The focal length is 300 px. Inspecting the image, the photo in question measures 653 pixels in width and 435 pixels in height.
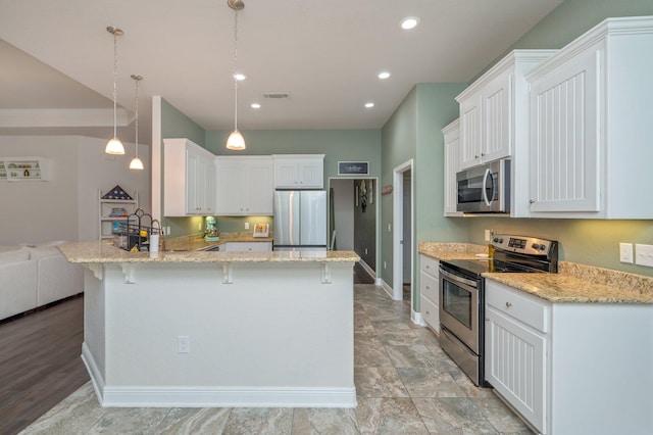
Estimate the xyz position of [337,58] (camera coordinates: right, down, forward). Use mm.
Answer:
(109, -1622, 3107)

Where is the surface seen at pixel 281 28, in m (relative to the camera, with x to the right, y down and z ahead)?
(-0.39, -1.62, 2.60)

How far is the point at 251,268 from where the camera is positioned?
2.16 m

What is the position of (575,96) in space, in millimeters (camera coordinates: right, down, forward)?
(1490, -722, 1815)

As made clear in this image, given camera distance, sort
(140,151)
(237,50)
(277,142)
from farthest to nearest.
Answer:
(140,151)
(277,142)
(237,50)

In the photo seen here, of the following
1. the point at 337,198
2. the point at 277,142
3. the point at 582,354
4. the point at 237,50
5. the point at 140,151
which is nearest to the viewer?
the point at 582,354

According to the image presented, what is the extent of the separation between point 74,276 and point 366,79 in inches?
203

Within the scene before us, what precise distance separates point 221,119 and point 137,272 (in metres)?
3.55

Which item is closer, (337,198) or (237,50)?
(237,50)

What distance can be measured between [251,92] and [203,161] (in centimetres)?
151

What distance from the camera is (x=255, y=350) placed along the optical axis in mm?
2168

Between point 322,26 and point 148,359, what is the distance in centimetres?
294

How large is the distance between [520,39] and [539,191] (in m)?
1.62

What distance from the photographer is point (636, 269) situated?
5.78 feet

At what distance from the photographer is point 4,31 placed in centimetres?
258

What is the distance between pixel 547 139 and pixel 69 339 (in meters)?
4.74

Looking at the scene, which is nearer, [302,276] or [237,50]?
[302,276]

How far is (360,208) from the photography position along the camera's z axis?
7.55m

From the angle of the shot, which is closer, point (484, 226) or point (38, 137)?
point (484, 226)

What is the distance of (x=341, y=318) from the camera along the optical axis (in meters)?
2.17

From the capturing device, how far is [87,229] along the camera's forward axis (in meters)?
5.98

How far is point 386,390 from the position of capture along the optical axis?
91.5 inches

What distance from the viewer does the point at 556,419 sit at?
167cm
